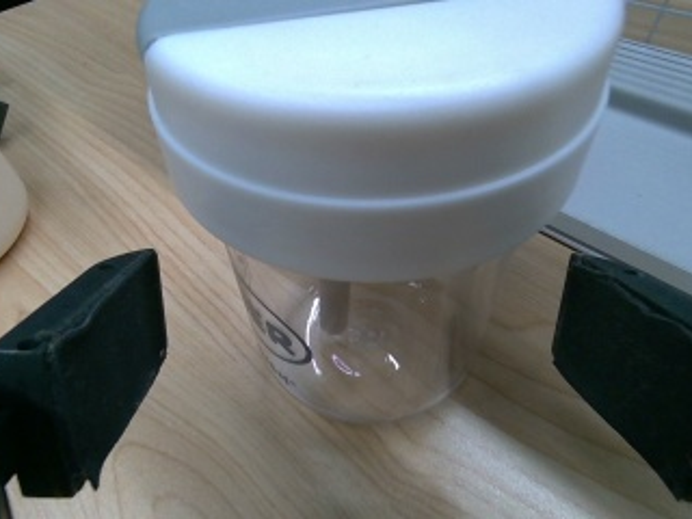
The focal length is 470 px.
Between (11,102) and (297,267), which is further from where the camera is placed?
(11,102)

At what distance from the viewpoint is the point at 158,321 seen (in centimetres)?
8.9

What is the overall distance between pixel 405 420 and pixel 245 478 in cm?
5.1

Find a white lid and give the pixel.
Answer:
[383,120]

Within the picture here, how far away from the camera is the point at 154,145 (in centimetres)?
24.5

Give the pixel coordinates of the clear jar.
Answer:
(351, 347)

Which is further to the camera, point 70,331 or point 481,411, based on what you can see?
point 481,411

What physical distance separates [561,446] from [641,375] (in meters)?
0.078

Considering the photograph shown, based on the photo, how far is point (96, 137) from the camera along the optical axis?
253 mm

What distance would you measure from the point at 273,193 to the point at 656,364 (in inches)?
2.47

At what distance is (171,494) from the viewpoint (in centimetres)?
13.4

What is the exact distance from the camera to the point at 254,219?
0.072 m

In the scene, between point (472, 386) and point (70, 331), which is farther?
point (472, 386)

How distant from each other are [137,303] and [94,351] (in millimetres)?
14

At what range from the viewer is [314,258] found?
0.074 meters

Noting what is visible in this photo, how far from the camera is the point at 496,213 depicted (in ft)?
0.234

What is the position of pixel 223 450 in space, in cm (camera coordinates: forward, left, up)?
(14.2, 3.8, -5.9)

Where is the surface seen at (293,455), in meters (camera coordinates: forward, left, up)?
(0.141, 0.016, -0.059)

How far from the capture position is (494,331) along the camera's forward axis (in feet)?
0.551
